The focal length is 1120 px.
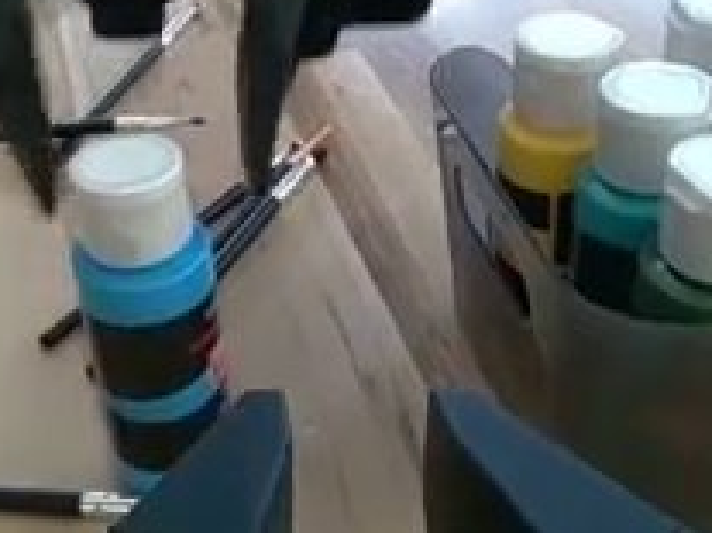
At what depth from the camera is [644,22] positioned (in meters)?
0.53

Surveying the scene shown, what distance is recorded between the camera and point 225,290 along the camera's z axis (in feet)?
1.23

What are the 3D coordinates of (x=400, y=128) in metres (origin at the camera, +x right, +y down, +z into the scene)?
(0.017, -0.057, 0.458)

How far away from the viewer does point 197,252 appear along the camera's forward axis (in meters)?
0.26

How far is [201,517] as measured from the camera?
0.246ft

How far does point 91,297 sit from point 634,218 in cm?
13.1

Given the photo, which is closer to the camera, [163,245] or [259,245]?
[163,245]

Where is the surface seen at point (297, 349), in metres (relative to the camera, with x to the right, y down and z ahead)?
(-0.019, 0.026, 0.351)

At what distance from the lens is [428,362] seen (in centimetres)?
34.4

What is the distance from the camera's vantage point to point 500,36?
0.53 metres

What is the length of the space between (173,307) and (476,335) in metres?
0.11

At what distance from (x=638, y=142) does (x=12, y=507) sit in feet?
0.62

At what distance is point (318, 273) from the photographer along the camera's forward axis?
0.38 m

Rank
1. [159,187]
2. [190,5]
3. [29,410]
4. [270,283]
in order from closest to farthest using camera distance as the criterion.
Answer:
[159,187]
[29,410]
[270,283]
[190,5]

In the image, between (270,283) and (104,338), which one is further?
(270,283)

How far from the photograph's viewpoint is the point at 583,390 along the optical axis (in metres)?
0.25

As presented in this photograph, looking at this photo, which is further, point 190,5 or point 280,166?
point 190,5

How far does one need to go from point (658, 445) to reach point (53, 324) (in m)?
0.20

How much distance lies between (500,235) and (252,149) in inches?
2.62

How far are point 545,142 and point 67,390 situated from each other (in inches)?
6.33

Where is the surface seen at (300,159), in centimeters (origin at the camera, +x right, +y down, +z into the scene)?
(-2.2, -4.2, 43.5)

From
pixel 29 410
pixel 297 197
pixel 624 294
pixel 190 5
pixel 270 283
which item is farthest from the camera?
pixel 190 5

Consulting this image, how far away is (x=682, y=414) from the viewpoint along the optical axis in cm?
25.2
